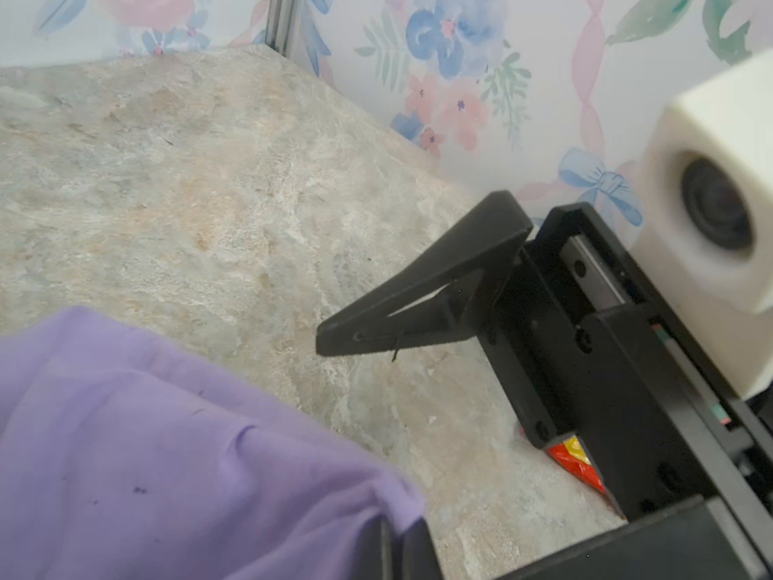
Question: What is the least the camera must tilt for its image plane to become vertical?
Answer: 40°

